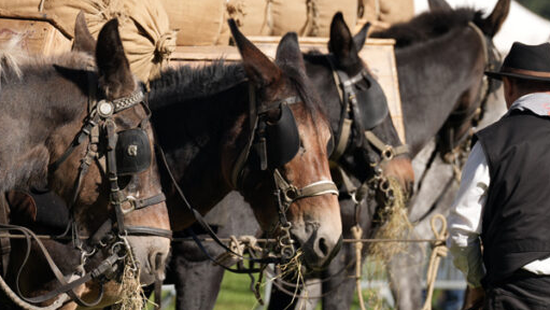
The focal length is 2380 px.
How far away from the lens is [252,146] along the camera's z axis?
10987 mm

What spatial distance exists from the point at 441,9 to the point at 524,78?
5.70 m

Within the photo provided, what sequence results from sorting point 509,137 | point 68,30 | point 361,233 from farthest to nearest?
point 361,233 > point 68,30 > point 509,137

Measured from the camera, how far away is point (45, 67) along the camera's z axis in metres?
10.4

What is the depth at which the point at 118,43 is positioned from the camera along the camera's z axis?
10094 millimetres

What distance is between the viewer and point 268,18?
1499 centimetres

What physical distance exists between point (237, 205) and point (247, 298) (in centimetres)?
1347

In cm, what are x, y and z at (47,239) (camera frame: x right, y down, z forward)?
(-108, 40, 1127)

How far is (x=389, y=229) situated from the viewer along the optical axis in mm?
14109

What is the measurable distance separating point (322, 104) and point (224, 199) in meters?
1.40

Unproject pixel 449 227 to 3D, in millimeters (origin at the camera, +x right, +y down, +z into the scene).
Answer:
(733, 306, 10062)

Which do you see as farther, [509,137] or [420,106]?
[420,106]

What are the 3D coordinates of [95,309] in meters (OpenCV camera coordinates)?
(-0.90, 0.78, 11.95)

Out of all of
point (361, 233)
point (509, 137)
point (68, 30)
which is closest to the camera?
point (509, 137)

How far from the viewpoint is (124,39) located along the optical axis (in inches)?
471

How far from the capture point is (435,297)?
2726 cm

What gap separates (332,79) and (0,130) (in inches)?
133

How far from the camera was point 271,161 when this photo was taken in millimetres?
10787

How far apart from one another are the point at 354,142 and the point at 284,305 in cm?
209

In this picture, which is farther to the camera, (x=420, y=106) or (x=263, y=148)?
(x=420, y=106)

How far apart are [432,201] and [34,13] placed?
6.85 m

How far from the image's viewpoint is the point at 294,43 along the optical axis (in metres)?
11.8

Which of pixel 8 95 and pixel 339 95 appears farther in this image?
pixel 339 95
